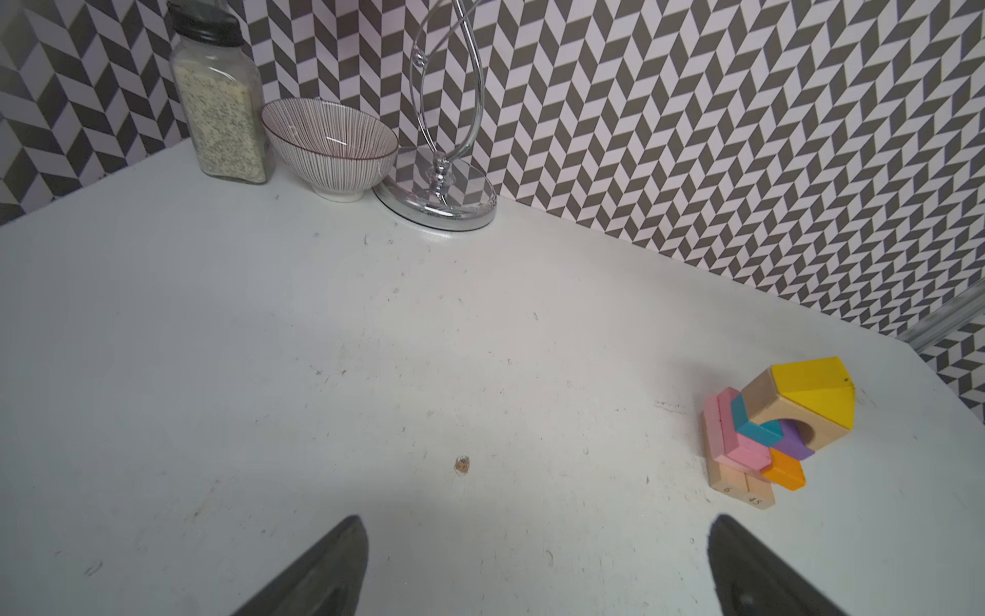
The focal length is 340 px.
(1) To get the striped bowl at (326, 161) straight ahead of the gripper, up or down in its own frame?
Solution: Up.
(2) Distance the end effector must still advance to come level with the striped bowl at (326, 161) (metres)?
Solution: 0.28 metres.
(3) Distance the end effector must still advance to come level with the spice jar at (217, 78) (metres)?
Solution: 0.27 metres.
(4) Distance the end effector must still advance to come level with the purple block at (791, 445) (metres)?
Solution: 0.14 metres.
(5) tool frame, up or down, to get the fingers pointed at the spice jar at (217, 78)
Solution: Up.
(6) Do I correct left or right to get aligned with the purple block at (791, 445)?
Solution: Right.
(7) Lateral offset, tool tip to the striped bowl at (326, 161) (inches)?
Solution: Left 7 inches.
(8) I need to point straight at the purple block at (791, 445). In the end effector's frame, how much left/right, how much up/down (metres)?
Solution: Right 0.20 metres, down 0.10 metres.
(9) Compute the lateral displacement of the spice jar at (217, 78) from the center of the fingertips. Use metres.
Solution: Left 0.24 metres.
